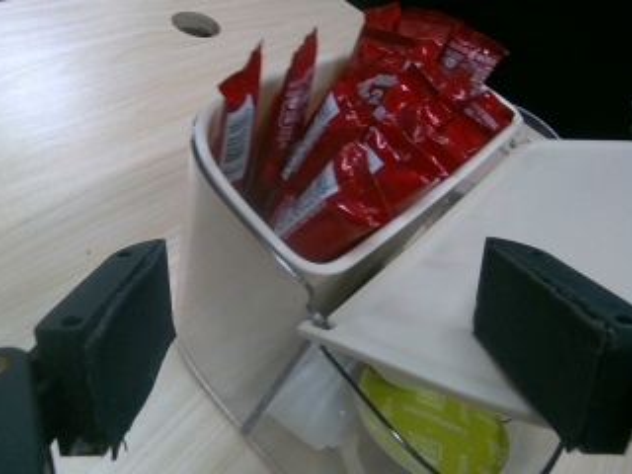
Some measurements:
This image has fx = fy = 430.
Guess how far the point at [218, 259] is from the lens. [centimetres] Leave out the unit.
14
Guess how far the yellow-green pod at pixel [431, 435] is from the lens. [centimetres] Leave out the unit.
14
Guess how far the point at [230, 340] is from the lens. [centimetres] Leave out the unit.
16
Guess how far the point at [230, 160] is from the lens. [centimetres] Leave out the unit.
14
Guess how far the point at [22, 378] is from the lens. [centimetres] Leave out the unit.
6
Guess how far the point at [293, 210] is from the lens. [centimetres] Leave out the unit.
14
